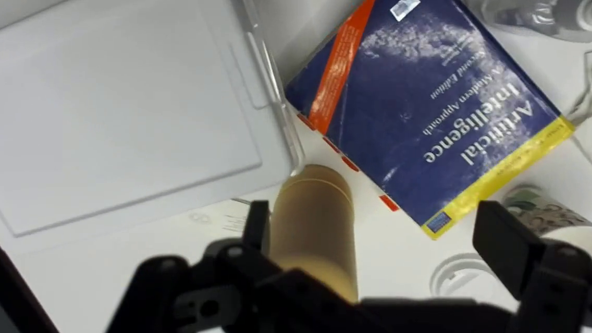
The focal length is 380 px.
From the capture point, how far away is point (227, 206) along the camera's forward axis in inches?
20.30

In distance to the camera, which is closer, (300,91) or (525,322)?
(525,322)

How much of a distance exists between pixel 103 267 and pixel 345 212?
39.7 centimetres

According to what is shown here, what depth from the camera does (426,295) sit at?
0.520 meters

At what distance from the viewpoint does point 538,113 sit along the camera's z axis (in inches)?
15.17

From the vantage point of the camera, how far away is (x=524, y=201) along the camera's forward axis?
0.430m

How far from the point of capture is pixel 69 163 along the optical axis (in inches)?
14.31

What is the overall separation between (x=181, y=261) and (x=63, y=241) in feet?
1.167

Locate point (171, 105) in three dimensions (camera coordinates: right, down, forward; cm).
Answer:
(-11.0, -5.4, 34.0)

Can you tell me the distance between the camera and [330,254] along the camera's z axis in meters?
0.313

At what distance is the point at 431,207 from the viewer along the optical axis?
43.1cm

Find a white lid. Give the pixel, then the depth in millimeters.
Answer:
[468,277], 486 millimeters

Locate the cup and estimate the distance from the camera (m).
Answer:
(590,242), 0.357 m

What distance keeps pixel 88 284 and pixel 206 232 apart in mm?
223

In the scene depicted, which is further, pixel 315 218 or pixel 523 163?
pixel 523 163

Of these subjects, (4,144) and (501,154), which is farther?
(501,154)

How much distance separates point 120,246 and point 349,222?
35.6 centimetres

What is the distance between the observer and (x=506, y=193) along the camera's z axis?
45.4cm

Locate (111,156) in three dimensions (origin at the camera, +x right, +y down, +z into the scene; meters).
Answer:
(-0.172, -0.010, 0.358)

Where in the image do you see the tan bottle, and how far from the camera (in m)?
(315,219), 0.358 m
